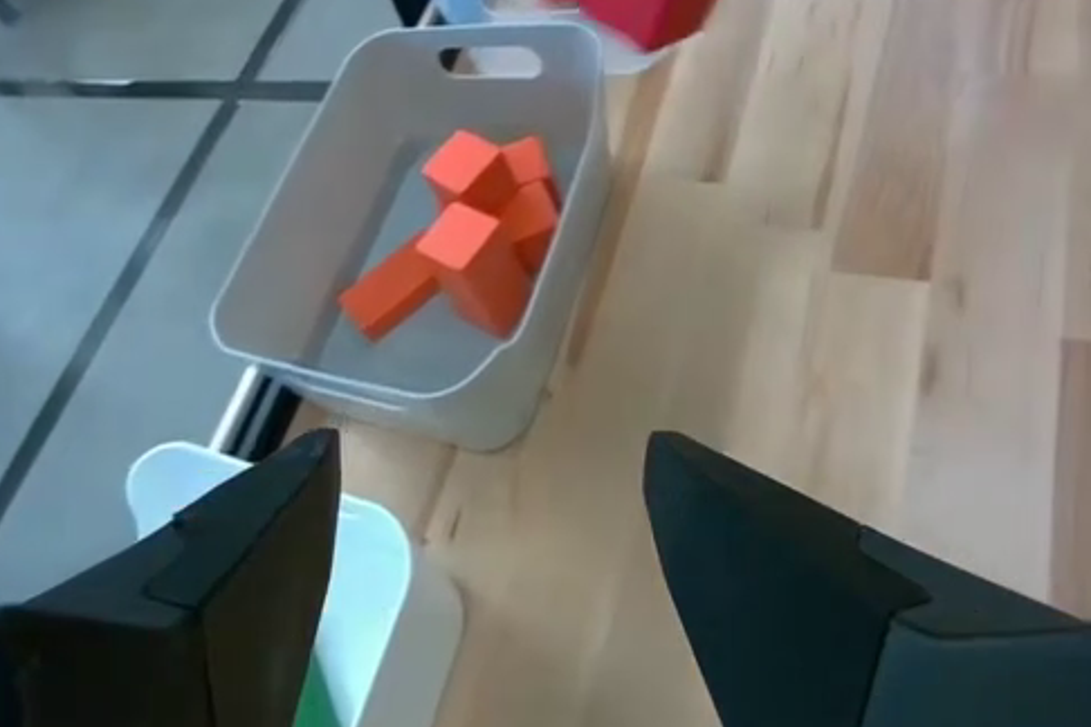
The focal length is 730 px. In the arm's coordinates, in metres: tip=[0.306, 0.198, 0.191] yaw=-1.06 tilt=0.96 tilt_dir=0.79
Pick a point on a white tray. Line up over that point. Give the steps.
White tray: pixel (304, 209)
Going straight down, the gripper lands at: (670, 659)
Offset right in the picture ≈ -0.137 m
Offset up in the picture ≈ 0.208 m
Picture right, in the arm's axes = (cos(yaw), sin(yaw)) = (cos(-1.06), sin(-1.06)) = (0.489, -0.872)
Picture up, in the arm's axes = (-sin(yaw), cos(yaw)) = (0.872, 0.489)
Move = offset right * picture right + offset up * picture up = -0.137 * (0.489, -0.872) + 0.208 * (0.872, 0.489) = (0.114, 0.221) m
New position = tip + move = (0.306, 0.198) + (0.114, 0.221) = (0.420, 0.419) m
Distance to move = sqrt(0.114^2 + 0.221^2) = 0.249 m
Lined up to begin with (within 0.02 m)? 0.249 >= 0.02, so no
